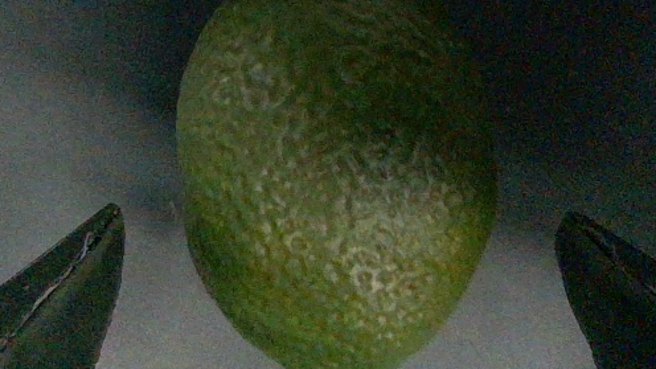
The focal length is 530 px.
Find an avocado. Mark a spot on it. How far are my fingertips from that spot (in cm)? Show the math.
Where the fingertips would meet: pixel (338, 227), depth ~ 10.0 cm
Avocado: pixel (336, 168), depth ~ 7.8 cm
Forward = object depth - fingertip depth = 7.8 - 10.0 = -2.2 cm
Right of the fingertips ~ -0.2 cm
Down from the fingertips ~ -1.4 cm
Total distance = sqrt(forward**2 + right**2 + down**2) = sqrt((-2.2)**2 + (-0.2)**2 + (-1.4)**2) = 2.6 cm
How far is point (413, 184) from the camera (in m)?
0.08
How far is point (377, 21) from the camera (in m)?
0.08
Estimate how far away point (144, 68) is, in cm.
12.7
